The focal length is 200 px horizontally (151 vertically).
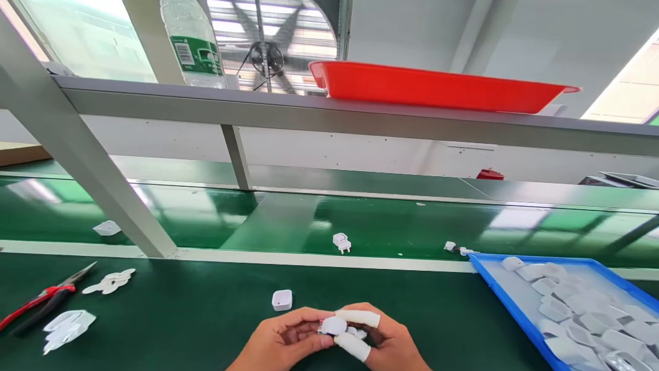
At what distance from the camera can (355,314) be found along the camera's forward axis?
25.9 centimetres

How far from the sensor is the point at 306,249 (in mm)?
522

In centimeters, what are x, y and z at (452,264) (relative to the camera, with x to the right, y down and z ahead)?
(29.5, 25.1, 42.5)

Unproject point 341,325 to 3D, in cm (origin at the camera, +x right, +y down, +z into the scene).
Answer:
(1.6, 25.6, 25.0)

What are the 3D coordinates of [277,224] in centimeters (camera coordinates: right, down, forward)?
(-16.3, 16.5, 63.0)

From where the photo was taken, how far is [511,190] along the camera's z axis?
228.8 cm

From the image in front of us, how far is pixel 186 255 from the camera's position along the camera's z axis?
0.499 m

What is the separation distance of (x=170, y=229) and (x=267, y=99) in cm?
62.3

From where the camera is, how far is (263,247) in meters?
0.533

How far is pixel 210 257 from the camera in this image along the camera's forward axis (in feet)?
1.580

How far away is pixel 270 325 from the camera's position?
24.2 centimetres

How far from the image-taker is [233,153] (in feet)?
2.550

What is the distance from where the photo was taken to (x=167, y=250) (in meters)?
0.500
